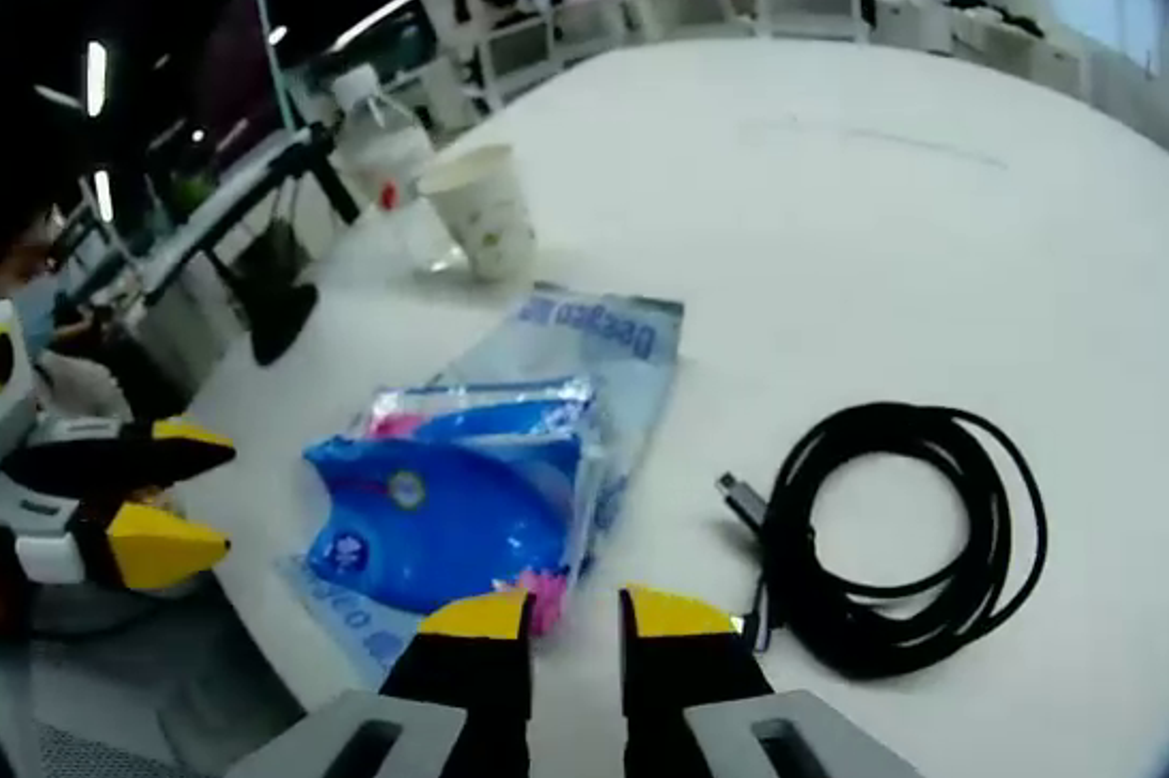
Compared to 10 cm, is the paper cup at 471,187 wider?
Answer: no
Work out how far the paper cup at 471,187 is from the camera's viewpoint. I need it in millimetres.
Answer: 249 mm, roughly.
